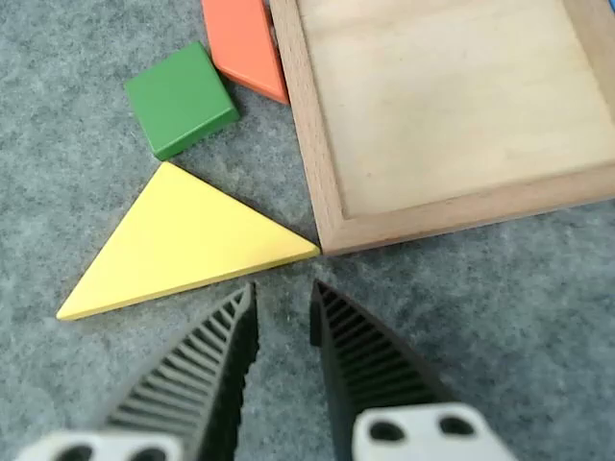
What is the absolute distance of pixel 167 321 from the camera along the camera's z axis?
15.3 cm

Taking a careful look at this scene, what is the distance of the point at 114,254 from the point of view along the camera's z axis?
0.497 feet

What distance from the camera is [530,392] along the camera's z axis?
0.135 metres

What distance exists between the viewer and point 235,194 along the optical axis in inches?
6.29

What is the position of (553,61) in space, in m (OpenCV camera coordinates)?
(0.085, -0.058, 0.150)

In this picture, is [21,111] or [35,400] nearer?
[35,400]

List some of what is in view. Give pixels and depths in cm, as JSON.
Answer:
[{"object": "green square", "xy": [182, 98], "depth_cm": 16.2}]

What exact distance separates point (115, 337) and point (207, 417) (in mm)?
90

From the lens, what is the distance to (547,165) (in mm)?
145

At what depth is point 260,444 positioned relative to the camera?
140mm

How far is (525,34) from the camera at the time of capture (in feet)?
0.508

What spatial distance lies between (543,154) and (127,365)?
6.24 inches

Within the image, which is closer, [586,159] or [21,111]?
[586,159]

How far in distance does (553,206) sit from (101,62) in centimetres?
17.9

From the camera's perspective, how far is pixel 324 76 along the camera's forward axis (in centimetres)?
16.3

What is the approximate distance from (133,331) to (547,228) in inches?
5.74

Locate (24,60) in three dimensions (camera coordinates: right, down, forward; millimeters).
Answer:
(-120, -73, 185)

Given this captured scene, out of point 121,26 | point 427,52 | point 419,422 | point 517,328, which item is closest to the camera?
point 419,422
